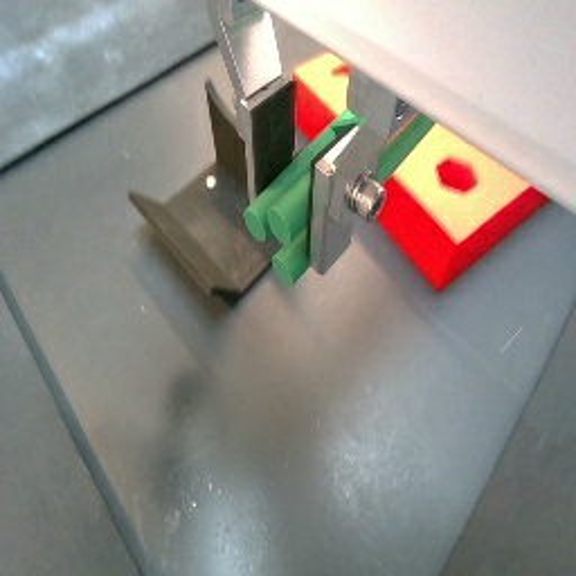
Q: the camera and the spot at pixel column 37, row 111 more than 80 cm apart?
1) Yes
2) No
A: 2
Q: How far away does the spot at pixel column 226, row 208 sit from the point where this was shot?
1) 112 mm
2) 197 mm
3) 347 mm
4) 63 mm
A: 3
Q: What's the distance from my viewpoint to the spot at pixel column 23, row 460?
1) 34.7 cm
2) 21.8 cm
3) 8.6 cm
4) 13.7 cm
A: 2
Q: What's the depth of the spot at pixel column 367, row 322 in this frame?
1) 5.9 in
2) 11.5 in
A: 2
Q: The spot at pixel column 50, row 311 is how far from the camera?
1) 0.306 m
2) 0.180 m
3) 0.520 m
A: 1
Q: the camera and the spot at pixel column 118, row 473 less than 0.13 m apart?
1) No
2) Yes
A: 1
